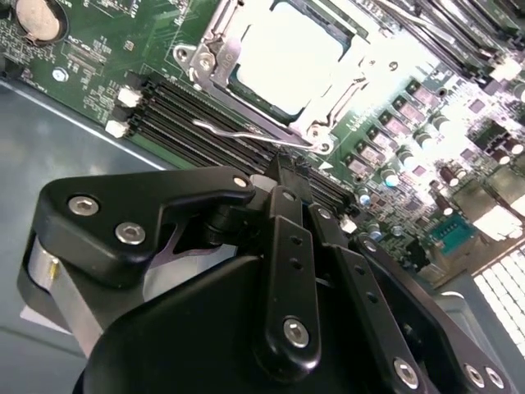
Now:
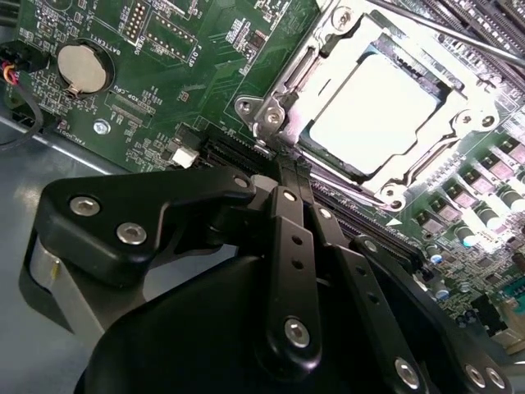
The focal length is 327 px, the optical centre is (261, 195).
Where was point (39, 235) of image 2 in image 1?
on the gripper
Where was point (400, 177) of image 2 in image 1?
[324, 120]
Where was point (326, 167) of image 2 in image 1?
[258, 111]
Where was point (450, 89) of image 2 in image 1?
[354, 34]
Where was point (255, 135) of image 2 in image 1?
[192, 80]
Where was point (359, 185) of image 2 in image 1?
[288, 128]
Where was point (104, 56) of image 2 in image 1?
[57, 7]
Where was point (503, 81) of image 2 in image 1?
[401, 29]
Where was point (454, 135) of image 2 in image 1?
[365, 79]
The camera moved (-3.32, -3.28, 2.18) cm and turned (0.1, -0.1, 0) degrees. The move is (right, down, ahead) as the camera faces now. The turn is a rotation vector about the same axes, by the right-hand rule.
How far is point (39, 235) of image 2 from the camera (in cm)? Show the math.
In image 1: it moves with the camera, so can't triangulate
Depth: about 7.0 cm
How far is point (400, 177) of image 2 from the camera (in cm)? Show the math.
In image 1: (324, 120)
Lens distortion: small
Without the rotation = (324, 120) rotated by (-0.1, 0.1, 0) degrees = (325, 121)
Shift in x = 325 - 400 = -75 px
Pixels from centre = 325 - 261 = 64 px
Depth = (focal length * move right - pixels from centre * move ahead) / shift = (327 * (-3.32) - 64 * 2.18) / (-75) = (-1085.64 - 139.52) / (-75) = -1225.16 / (-75) = 16.3 cm
